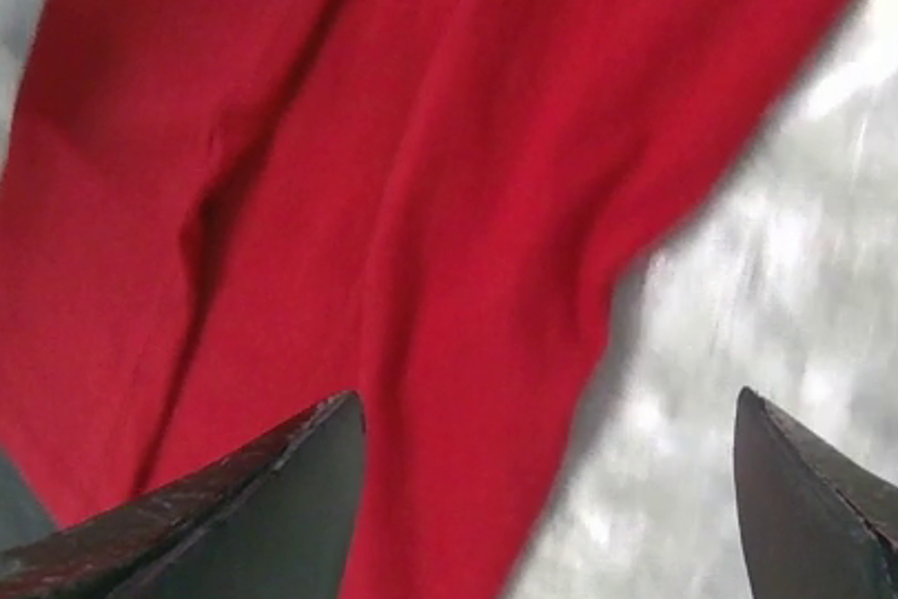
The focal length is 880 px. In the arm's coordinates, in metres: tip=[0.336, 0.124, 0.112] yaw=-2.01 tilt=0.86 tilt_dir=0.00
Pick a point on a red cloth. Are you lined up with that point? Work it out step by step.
Red cloth: at (398, 54)
Where the gripper would land, going straight down: (724, 332)
Gap right in the picture ≈ -0.102 m
Gap up in the picture ≈ 0.080 m
Picture right, in the arm's axes = (cos(yaw), sin(yaw)) = (cos(-2.01), sin(-2.01)) = (-0.425, -0.905)
Picture up, in the arm's axes = (-sin(yaw), cos(yaw)) = (0.905, -0.425)
Move = gap right × picture right + gap up × picture up = -0.102 × (-0.425, -0.905) + 0.080 × (0.905, -0.425) = (0.116, 0.058) m
Target = tip + move = (0.336, 0.124) + (0.116, 0.058) = (0.452, 0.182) m
Distance to move = √(0.116² + 0.058²) = 0.130 m
Lined up (within 0.02 m)? 0.130 ≥ 0.02, so no
